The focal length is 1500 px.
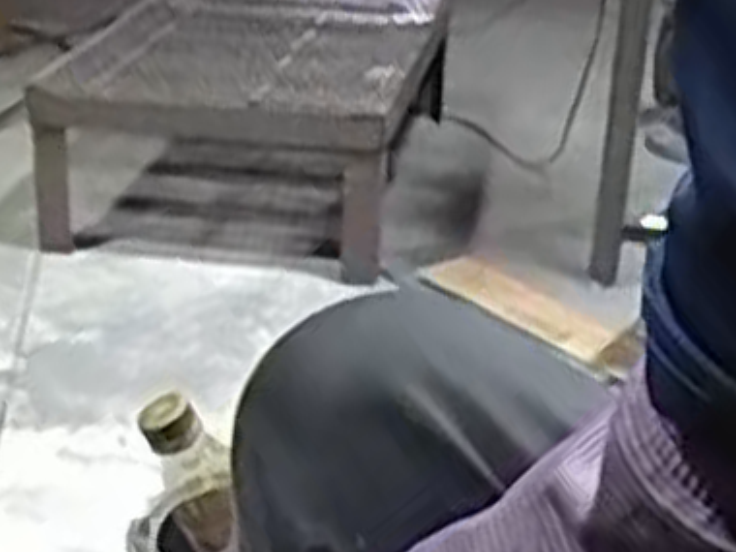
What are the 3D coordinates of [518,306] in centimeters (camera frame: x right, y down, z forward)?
(14.9, 3.1, 150.5)

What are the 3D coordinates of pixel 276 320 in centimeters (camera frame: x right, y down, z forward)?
(-9.0, 4.4, 147.4)

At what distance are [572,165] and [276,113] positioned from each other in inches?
18.58

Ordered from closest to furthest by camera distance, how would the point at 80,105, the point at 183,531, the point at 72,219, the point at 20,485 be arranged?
1. the point at 183,531
2. the point at 20,485
3. the point at 80,105
4. the point at 72,219

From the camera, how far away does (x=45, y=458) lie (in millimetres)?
1223

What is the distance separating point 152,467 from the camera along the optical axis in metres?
1.21

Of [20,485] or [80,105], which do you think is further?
[80,105]

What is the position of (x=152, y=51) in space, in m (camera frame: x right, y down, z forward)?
(-0.225, -0.234, 1.571)

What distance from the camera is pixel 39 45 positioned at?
200.9cm

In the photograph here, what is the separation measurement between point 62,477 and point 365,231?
54.1 cm

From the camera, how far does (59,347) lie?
1383 millimetres

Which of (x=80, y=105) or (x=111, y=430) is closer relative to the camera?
(x=111, y=430)

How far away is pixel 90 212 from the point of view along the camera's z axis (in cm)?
165.4

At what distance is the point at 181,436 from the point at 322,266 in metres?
0.75

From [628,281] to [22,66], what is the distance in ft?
2.80

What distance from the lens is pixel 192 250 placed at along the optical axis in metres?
1.58

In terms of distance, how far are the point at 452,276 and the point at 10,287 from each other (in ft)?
1.47

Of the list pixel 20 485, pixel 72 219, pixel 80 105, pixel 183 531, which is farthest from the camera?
pixel 72 219

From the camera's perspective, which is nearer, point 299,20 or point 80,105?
point 80,105

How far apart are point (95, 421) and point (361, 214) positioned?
44.2 centimetres

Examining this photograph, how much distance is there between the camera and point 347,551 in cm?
42.4

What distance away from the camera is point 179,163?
1.79 meters

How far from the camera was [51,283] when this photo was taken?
1.49 meters
